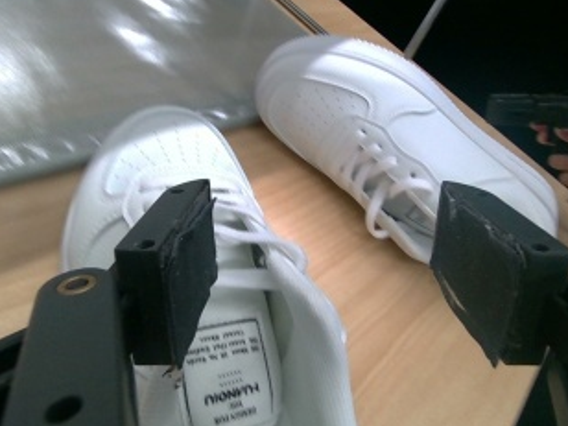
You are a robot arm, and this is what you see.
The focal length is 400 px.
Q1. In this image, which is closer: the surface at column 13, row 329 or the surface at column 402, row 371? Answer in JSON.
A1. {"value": "surface at column 13, row 329"}

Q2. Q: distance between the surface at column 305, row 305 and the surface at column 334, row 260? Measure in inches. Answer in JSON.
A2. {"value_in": 6.3}

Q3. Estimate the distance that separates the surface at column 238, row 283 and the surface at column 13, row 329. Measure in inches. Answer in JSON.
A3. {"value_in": 4.6}

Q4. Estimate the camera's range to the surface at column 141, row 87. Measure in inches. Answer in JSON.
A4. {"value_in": 13.2}

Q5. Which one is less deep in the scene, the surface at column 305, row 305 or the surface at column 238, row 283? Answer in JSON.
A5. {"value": "surface at column 305, row 305"}

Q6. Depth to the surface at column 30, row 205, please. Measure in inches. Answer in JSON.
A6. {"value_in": 9.3}

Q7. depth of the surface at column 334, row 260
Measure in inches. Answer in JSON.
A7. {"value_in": 11.6}

